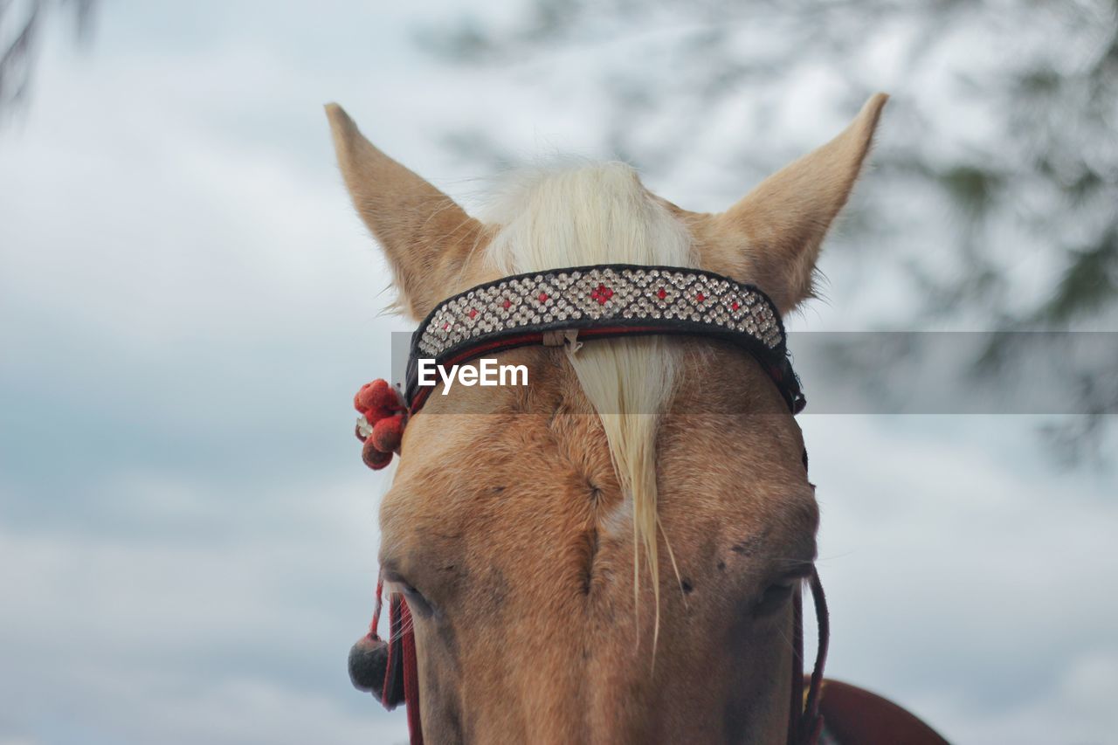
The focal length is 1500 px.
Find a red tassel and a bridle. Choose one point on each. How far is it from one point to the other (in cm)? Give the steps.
Red tassel: at (380, 422), depth ~ 84.0 cm
Bridle: at (571, 325), depth ~ 73.8 cm
Offset in the image plane ~ 11.8 cm
Depth offset = 84.0 - 73.8 = 10.2 cm
Total distance = sqrt(offset in the image plane**2 + depth offset**2) = sqrt(11.8**2 + 10.2**2) = 15.6 cm
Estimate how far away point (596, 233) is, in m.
0.78
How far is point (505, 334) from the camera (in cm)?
75.1
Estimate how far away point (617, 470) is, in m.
0.69
